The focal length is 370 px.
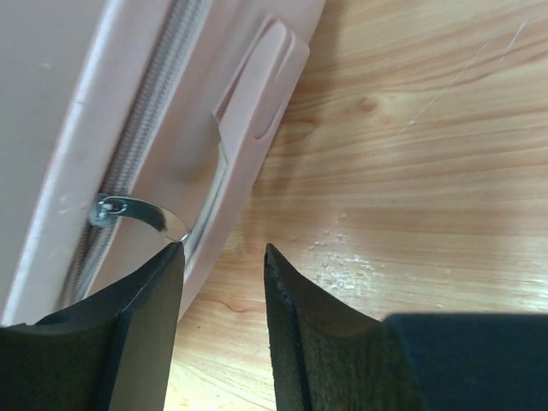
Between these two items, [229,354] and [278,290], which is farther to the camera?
[229,354]

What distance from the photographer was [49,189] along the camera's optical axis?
0.389 feet

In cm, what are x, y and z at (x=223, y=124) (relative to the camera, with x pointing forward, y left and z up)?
(14.8, 2.1, 3.3)

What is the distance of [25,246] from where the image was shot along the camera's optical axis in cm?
13.1

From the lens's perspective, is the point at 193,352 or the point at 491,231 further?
the point at 193,352

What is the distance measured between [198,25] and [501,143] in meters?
0.140

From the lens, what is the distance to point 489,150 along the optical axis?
0.571 ft

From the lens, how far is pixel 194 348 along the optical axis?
0.263 m

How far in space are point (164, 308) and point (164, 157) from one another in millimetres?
58

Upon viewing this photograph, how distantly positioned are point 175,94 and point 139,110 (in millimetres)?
13

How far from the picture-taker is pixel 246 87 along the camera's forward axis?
0.469 feet

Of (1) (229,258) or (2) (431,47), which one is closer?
(2) (431,47)

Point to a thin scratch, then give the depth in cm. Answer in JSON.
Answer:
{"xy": [451, 85], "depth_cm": 18.1}

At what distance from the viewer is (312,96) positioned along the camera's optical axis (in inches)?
8.47

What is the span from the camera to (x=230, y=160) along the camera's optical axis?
15.1 cm

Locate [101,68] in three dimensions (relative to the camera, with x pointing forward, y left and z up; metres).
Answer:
(0.100, 0.049, 0.039)

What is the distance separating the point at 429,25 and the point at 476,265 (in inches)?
4.57

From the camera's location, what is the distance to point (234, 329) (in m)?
0.245
